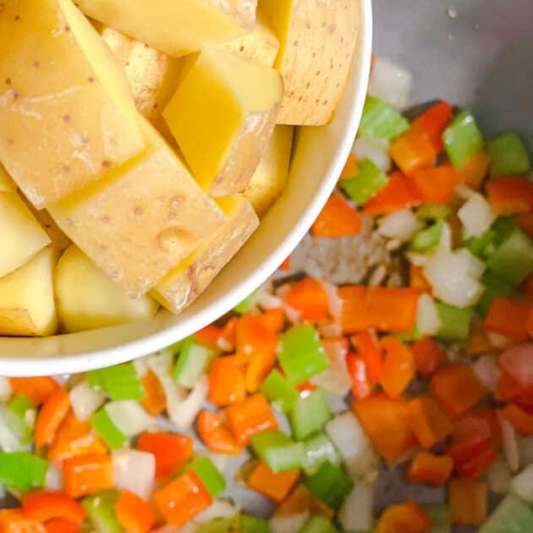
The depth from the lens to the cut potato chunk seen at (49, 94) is 8.8in.
